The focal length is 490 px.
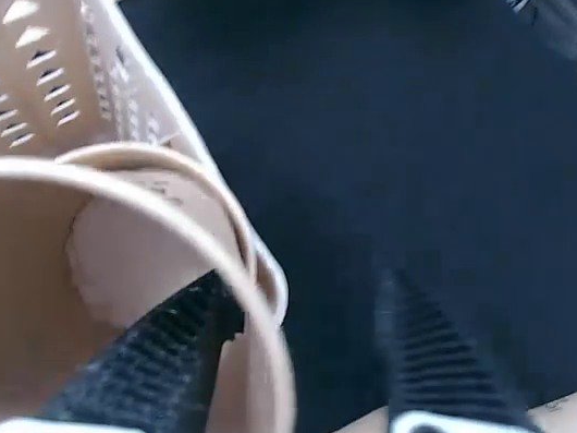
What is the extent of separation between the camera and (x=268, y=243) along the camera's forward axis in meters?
0.33

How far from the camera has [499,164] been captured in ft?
1.26

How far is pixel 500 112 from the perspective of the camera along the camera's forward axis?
395 millimetres

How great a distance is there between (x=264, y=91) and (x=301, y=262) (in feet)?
0.40

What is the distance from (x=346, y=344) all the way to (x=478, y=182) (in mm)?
160

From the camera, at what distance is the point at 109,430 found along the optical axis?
0.257 ft

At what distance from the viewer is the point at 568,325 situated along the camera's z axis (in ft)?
1.23

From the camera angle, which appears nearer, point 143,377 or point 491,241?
point 143,377

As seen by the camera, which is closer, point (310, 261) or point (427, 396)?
point (427, 396)

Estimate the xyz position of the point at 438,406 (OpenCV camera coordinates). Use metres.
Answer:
(0.025, 0.032, 0.084)

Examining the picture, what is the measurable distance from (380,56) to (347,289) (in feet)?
0.58

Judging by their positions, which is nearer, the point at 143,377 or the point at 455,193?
the point at 143,377

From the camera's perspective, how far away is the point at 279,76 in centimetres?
35.0

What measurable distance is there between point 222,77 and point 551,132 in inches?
10.52

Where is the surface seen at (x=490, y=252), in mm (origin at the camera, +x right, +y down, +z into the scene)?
(148, 26, 369)

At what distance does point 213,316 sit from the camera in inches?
4.43

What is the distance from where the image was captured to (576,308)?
0.38 meters

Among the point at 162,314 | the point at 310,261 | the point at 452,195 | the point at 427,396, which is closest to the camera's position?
the point at 427,396

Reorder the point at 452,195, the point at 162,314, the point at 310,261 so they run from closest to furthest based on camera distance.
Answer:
the point at 162,314
the point at 310,261
the point at 452,195

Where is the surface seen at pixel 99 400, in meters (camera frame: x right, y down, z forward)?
(-0.033, 0.032, 0.086)

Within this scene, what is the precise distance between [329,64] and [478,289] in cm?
19.5

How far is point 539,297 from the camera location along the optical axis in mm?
373

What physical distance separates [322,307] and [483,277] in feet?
0.41
